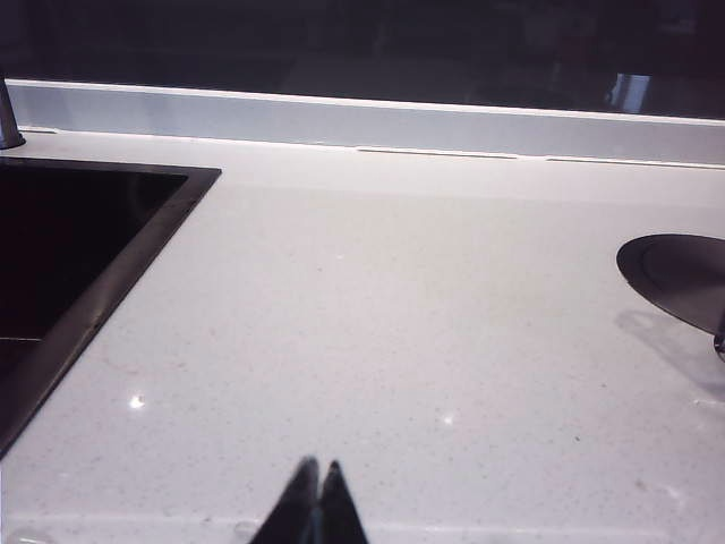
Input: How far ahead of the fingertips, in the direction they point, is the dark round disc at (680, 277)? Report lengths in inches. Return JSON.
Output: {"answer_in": 11}
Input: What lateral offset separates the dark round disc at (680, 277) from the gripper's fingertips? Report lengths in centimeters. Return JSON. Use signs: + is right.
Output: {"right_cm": 23}
